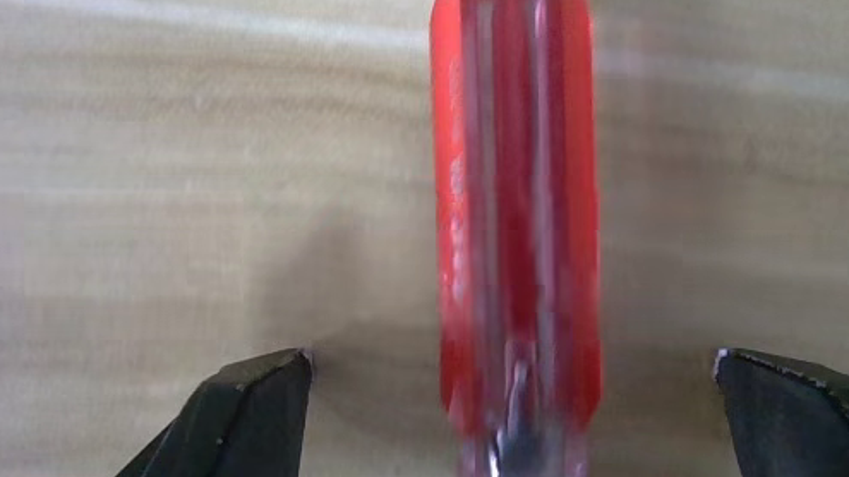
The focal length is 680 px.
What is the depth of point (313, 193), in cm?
11.2
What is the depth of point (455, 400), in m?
0.098
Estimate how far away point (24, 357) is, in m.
0.114
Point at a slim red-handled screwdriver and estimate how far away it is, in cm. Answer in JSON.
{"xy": [515, 295], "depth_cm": 9.2}
